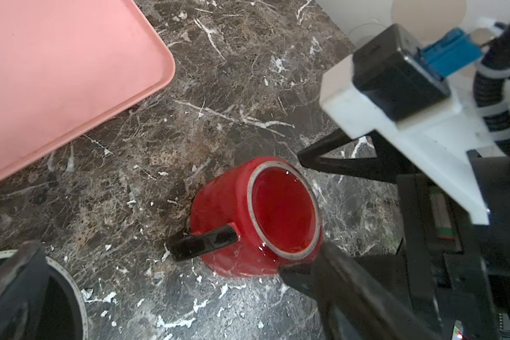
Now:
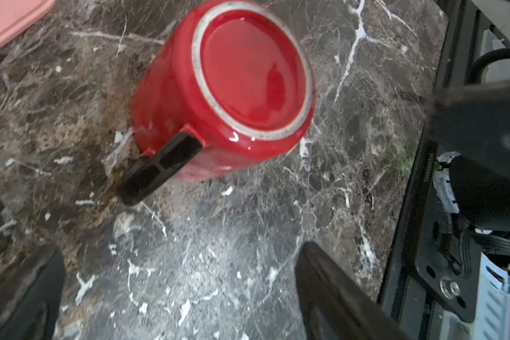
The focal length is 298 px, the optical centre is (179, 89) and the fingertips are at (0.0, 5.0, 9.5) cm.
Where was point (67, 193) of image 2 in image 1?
[163, 193]
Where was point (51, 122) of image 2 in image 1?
[158, 150]
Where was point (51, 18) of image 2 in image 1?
[164, 90]
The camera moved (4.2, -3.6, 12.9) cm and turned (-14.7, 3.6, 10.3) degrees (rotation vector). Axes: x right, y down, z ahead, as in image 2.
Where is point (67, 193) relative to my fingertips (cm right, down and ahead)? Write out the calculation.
In image 1: (163, 193)
Lens distortion: small
Without the rotation = (163, 193) rotated by (14.7, -3.6, -10.3) degrees = (157, 116)
Parallax in x = 157 − 67 = 90 px
Pixels from centre = 157 − 179 = -22 px
Depth = (focal length × move right − pixels from centre × move ahead) / parallax = (298 × 4.2 − (-22) × 12.9) / 90 = (1251.6 − (-283.8)) / 90 = 1535.4 / 90 = 17.1 cm
Right of the camera ≈ -6.4 cm
Down from the camera ≈ 5.5 cm
From the fingertips = (right, down, depth) − fingertips = (-6.4, 5.5, 17.1) − (0.0, 5.0, 9.5) = (-6.4, 0.5, 7.6) cm
Between the fingers? no
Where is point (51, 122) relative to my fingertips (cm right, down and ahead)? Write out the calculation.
In image 1: (158, 150)
Lens distortion: small
Without the rotation = (158, 150) rotated by (14.7, -3.6, -10.3) degrees = (144, 78)
Parallax in x = 144 − 51 = 93 px
Pixels from centre = 144 − 179 = -35 px
Depth = (focal length × move right − pixels from centre × move ahead) / parallax = (298 × 4.2 − (-35) × 12.9) / 93 = (1251.6 − (-451.5)) / 93 = 1703.1 / 93 = 18.3 cm
Right of the camera = (x − centre x) × depth / focal length = (51 − 179) × 18.3 / 298 = -7.9 cm
Down from the camera = (y − centre y) × depth / focal length = (122 − 89) × 18.3 / 298 = 2.0 cm
From the fingertips = (right, down, depth) − fingertips = (-7.9, 2.0, 18.3) − (0.0, 5.0, 9.5) = (-7.9, -3.0, 8.8) cm
Between the fingers? no
